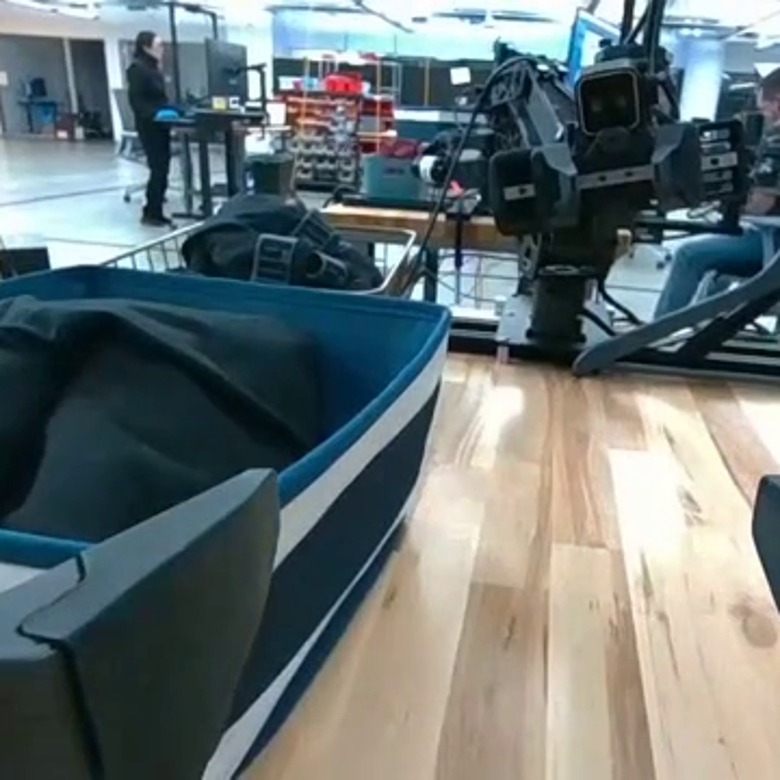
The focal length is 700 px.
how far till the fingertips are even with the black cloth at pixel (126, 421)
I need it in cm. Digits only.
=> 20.1
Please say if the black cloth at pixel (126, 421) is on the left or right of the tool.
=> left
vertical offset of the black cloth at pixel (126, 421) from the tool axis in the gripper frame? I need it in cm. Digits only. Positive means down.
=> 6.5
